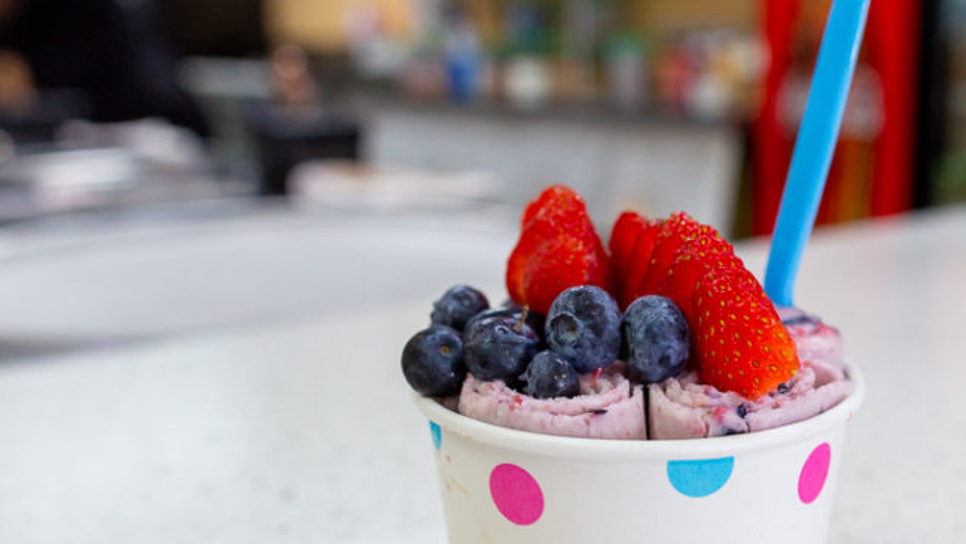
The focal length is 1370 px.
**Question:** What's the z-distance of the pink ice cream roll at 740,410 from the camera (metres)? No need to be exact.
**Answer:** 0.30 m

